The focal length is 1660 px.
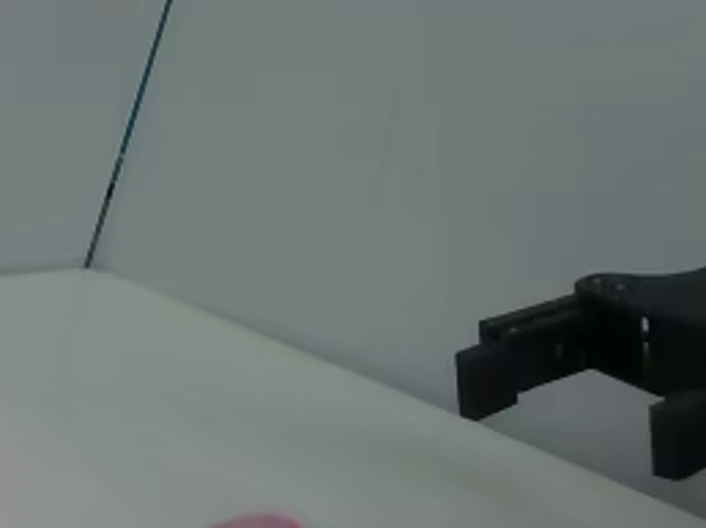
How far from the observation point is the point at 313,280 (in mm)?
952

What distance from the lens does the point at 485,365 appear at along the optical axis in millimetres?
563

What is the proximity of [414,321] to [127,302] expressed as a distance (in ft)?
0.523

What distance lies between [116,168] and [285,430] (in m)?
0.249

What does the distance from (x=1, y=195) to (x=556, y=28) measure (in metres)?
0.307

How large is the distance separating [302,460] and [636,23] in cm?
30.4

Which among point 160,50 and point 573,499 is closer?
point 573,499

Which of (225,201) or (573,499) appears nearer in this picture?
(573,499)

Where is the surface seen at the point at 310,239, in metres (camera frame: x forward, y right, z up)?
(0.950, -0.024, 0.014)

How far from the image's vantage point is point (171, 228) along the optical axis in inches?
38.36

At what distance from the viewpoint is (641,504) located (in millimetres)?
875

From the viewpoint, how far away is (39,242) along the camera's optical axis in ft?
2.993

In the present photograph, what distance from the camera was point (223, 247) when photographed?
96.6 cm

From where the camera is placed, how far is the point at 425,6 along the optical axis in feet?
3.016

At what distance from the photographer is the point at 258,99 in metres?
0.954

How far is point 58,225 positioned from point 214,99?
0.389ft

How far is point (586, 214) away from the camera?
90.5cm

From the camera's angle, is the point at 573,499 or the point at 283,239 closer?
the point at 573,499

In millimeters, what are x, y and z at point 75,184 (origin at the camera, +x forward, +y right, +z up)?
(925, -155, 44)

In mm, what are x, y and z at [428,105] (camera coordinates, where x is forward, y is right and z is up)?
(924, 41, 87)

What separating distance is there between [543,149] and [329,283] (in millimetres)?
141
